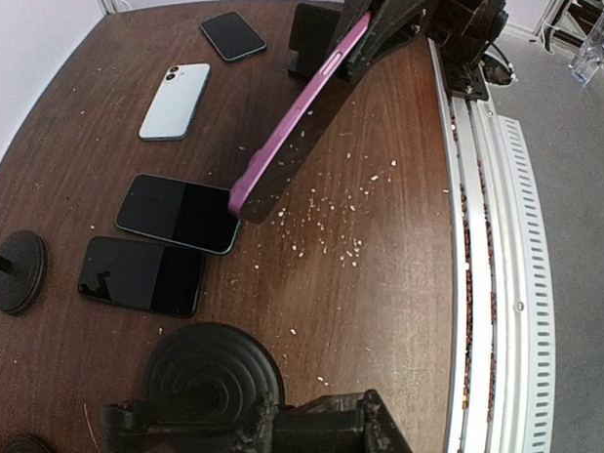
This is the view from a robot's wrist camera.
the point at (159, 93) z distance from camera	0.421 m
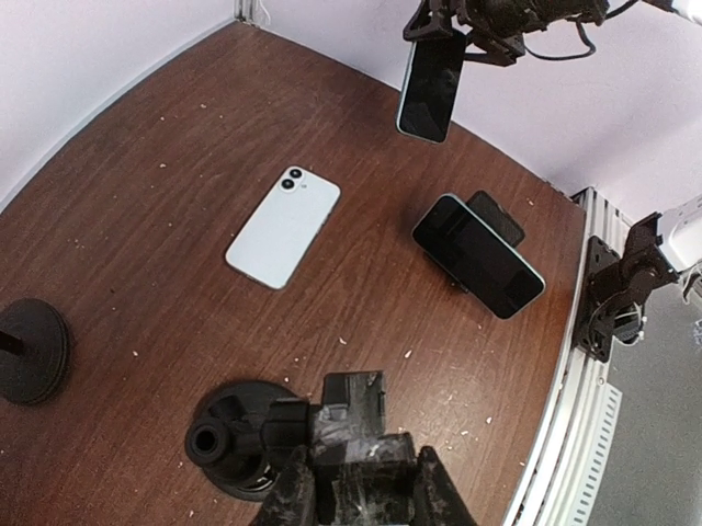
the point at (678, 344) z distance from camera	0.474 m
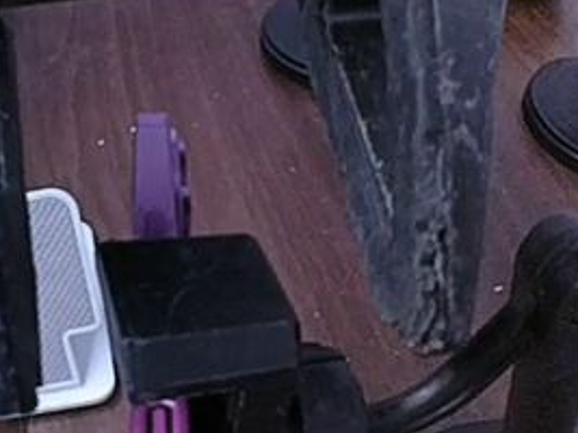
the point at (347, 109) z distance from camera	0.115 m
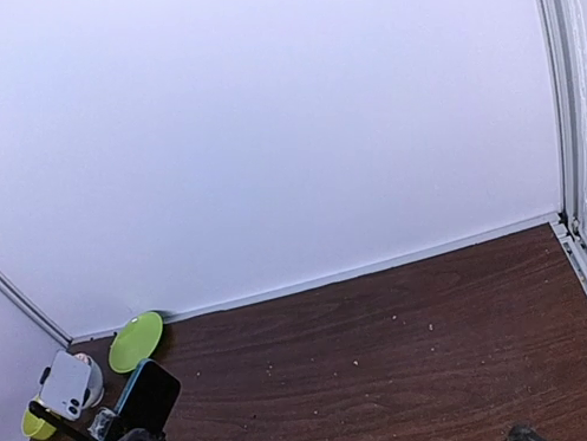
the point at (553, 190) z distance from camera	0.535 m
